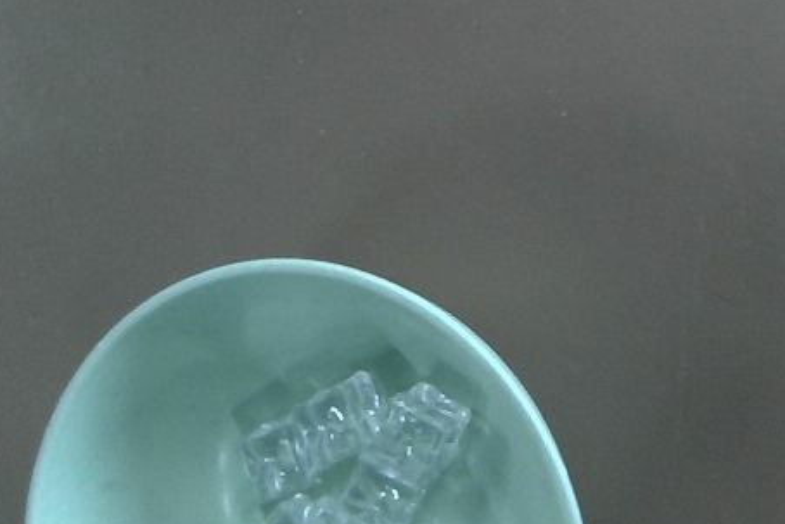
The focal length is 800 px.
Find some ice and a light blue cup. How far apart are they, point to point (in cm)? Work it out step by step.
Ice: at (287, 452), depth ≈ 22.6 cm
Light blue cup: at (140, 490), depth ≈ 21.5 cm
Gap in the image plane ≈ 3.8 cm
Depth gap = 22.6 − 21.5 = 1.1 cm
Total distance = √(gap in the image plane² + depth gap²) = √(3.8² + 1.1²) = 4.0 cm
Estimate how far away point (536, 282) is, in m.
0.224
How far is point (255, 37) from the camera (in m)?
0.254
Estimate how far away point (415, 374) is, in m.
0.222
